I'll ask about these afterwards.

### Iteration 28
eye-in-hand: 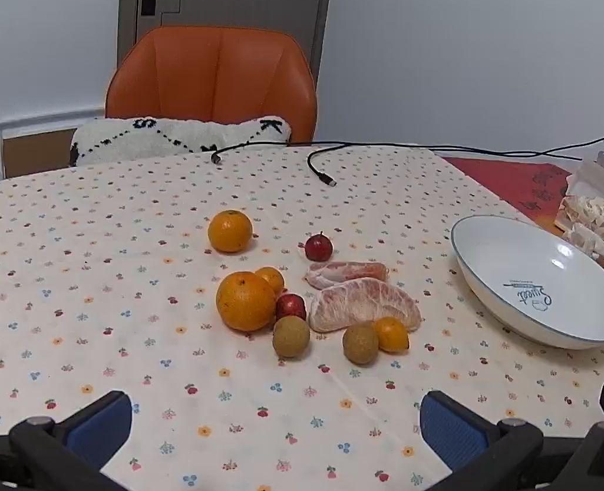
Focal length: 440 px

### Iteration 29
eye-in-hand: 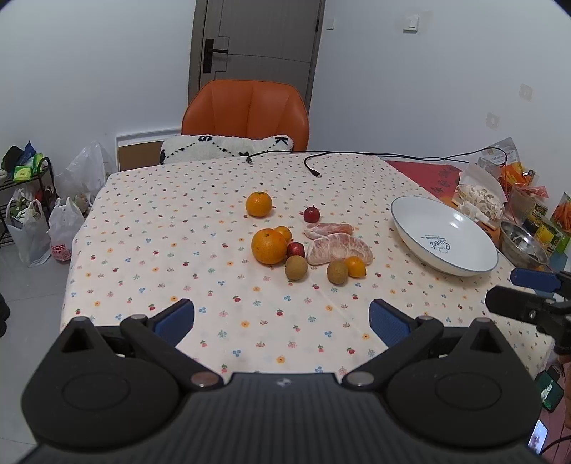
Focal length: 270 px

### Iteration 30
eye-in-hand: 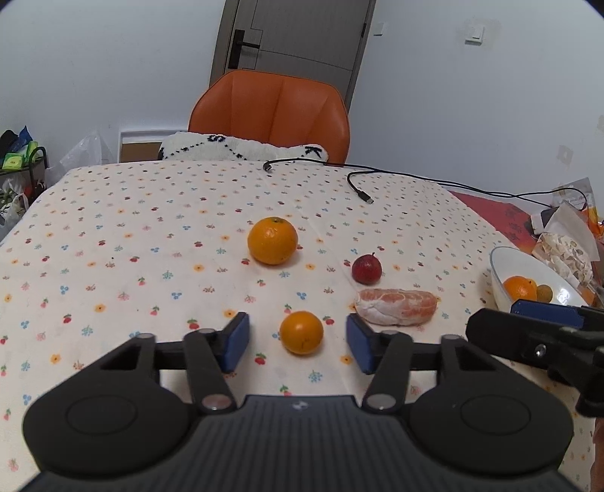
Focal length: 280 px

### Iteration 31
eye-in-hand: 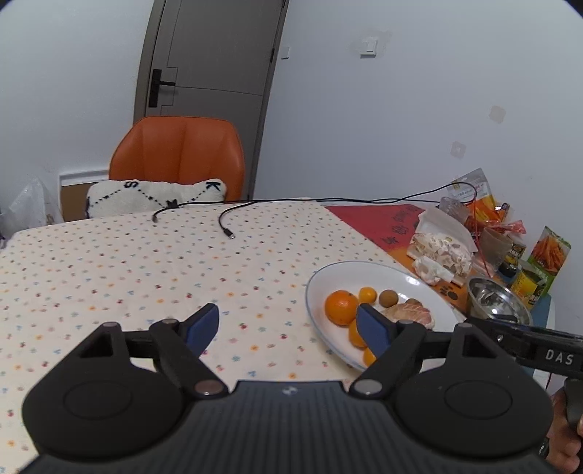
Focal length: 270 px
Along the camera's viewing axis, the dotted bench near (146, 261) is 13.9 inches out.
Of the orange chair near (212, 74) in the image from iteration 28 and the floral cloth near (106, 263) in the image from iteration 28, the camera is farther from the orange chair.
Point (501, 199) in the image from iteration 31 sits 26.0 inches from the camera.
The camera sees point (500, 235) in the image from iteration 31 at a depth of 20.8 inches.
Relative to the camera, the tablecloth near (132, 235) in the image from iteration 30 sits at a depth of 8.5 inches.
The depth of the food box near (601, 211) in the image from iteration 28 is 21.0 inches.
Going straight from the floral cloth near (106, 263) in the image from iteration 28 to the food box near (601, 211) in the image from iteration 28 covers 25.0 inches.
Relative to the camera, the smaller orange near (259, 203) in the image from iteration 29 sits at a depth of 15.0 inches.
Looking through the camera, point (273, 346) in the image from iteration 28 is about 11.2 inches away.
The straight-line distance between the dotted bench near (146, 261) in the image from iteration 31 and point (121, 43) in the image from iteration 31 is 60.1 inches.
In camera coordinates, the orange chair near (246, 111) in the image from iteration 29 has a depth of 37.3 inches.
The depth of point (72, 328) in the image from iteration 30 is 5.0 inches.
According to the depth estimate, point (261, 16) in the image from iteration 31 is 52.3 inches from the camera.
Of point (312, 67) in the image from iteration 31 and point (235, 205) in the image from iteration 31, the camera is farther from point (312, 67) in the image from iteration 31.
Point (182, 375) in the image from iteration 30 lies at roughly 5.1 inches from the camera.
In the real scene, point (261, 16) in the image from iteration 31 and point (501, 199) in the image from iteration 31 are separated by 69.0 inches, point to point.
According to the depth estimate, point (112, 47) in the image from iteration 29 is 40.0 inches from the camera.
